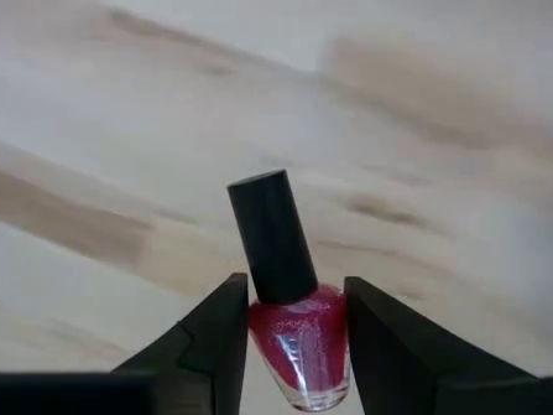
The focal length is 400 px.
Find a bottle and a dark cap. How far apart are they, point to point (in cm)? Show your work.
Bottle: at (298, 310), depth: about 9.3 cm
Dark cap: at (262, 198), depth: about 9.4 cm
Offset in the image plane: about 2.7 cm
Depth offset = 9.4 - 9.3 = 0.1 cm
Straight-line distance = sqrt(offset in the image plane^2 + depth offset^2) = sqrt(2.7^2 + 0.1^2) = 2.7 cm
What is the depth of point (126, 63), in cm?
22.3
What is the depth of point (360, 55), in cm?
20.6
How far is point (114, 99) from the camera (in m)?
0.226
